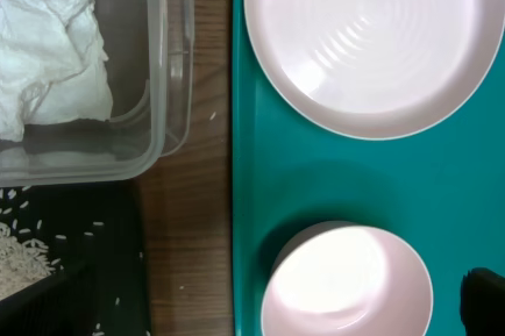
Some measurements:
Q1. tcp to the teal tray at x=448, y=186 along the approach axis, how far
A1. 190 millimetres.

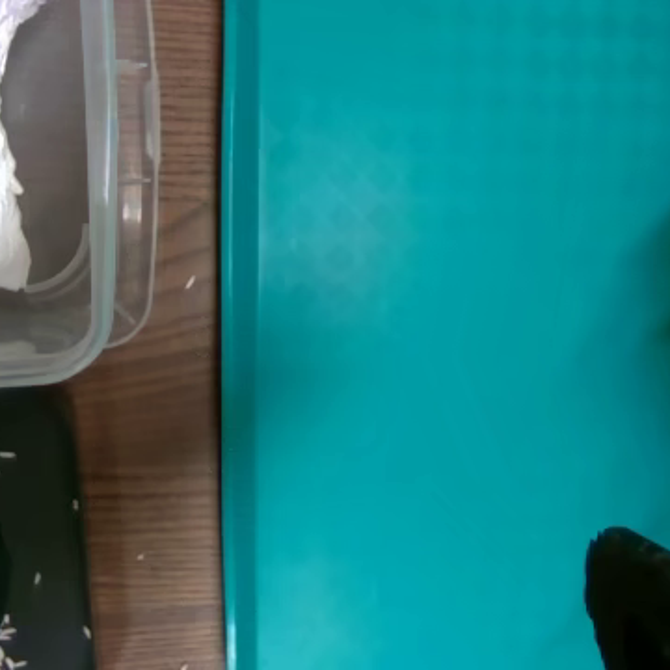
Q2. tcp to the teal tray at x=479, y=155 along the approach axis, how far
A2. 218 millimetres.

